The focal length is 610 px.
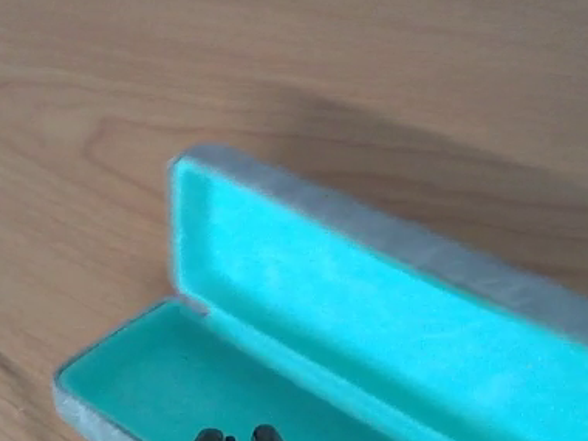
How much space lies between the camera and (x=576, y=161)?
22.0cm

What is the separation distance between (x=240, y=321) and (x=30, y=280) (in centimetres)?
11.8

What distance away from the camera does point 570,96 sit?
0.745 ft

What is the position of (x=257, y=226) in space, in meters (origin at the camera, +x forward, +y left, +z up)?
(0.212, 0.013, -0.002)

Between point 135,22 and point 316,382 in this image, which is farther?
point 135,22

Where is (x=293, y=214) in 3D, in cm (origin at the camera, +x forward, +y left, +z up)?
(19.5, 0.1, 0.2)

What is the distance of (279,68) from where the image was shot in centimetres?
26.8

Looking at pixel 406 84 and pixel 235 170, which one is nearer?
pixel 235 170

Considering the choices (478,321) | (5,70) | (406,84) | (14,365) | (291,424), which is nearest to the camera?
(478,321)

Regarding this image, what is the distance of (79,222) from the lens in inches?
10.97

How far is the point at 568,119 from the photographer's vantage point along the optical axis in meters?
0.225

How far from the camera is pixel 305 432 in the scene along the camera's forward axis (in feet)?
0.664

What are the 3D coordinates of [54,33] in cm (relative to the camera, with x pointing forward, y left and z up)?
(31.8, 12.9, 10.1)

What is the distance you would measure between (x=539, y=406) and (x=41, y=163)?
244 mm

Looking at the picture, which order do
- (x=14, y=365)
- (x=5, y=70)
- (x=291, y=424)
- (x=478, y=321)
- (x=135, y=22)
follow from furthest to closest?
(x=5, y=70), (x=135, y=22), (x=14, y=365), (x=291, y=424), (x=478, y=321)

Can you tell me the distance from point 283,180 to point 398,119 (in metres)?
0.067

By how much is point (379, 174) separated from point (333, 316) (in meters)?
0.062

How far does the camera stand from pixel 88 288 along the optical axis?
267 mm

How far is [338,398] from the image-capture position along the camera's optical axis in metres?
0.212

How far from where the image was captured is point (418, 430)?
201 millimetres

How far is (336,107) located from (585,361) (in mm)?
135

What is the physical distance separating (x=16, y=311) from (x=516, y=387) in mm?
218
